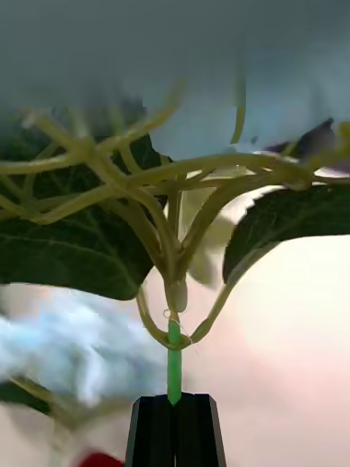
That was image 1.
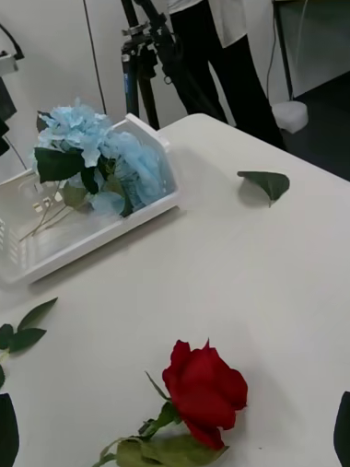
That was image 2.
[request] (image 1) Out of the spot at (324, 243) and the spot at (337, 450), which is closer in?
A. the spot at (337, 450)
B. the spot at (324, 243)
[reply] A. the spot at (337, 450)
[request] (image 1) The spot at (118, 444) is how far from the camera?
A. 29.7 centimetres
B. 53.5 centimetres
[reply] A. 29.7 centimetres
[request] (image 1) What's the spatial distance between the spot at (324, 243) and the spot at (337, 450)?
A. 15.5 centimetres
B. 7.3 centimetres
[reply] A. 15.5 centimetres
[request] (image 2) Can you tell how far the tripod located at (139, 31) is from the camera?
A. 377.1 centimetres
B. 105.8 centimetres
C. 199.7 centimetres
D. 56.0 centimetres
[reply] B. 105.8 centimetres
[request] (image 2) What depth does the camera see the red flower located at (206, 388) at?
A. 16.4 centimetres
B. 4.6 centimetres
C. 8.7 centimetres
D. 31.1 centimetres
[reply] D. 31.1 centimetres
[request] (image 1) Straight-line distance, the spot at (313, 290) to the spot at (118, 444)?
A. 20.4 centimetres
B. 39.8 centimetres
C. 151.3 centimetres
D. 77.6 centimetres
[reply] A. 20.4 centimetres
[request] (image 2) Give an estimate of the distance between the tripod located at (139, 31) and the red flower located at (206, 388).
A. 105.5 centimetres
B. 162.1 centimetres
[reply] A. 105.5 centimetres
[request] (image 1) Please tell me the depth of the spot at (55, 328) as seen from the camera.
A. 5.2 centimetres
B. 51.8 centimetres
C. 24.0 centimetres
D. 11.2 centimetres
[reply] C. 24.0 centimetres
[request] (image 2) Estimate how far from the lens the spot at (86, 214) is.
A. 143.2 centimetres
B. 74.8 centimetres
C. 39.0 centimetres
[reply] B. 74.8 centimetres
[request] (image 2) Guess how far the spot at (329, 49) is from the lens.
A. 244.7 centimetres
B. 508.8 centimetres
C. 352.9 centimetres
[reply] A. 244.7 centimetres
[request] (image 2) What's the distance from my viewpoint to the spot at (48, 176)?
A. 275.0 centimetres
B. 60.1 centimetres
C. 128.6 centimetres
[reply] B. 60.1 centimetres
